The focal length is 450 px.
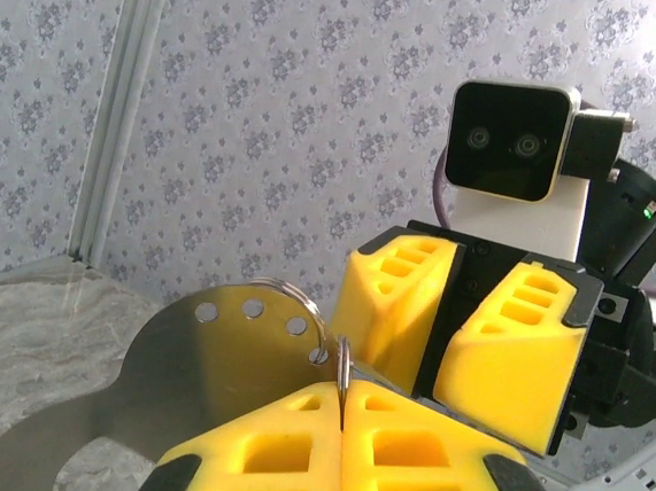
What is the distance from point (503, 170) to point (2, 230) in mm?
738

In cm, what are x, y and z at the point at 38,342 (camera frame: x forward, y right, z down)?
(56.0, -36.0, 12.1)

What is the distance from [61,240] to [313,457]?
861 mm

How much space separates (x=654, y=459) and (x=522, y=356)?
38.1cm

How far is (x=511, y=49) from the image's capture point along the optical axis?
2.003ft

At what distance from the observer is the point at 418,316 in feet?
0.464

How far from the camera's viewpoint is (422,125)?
0.659m

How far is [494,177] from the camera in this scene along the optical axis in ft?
0.570

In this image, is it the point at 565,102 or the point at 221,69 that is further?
the point at 221,69

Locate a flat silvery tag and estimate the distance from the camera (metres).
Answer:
(190, 366), 0.101 metres

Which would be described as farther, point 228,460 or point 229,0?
point 229,0

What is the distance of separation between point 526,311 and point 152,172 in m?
0.763

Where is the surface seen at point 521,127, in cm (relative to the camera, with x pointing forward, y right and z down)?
(16.3, 7.1, -4.3)

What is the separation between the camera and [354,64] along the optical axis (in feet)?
2.182

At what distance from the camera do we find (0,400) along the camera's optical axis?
46.5 centimetres

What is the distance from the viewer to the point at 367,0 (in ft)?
2.107

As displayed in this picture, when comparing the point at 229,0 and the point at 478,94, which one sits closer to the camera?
the point at 478,94

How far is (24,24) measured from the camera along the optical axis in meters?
0.569
